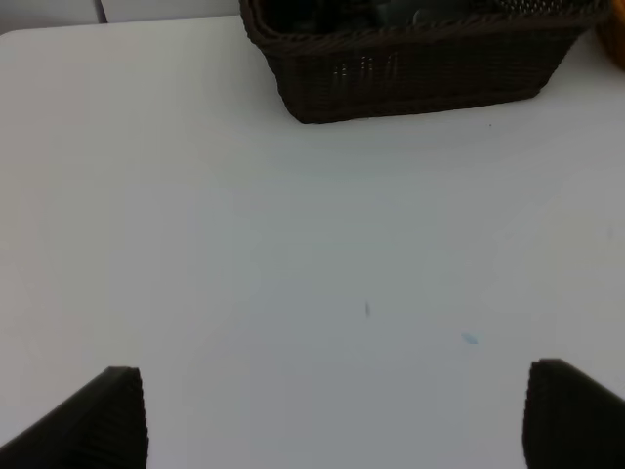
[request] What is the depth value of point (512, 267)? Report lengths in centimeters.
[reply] 44.2
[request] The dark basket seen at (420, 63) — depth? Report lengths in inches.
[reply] 19.2
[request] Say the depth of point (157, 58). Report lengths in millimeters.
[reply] 593
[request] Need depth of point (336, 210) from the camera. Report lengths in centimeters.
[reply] 47.5
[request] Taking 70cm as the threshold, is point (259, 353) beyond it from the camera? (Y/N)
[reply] N
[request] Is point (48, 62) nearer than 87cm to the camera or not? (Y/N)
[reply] Y
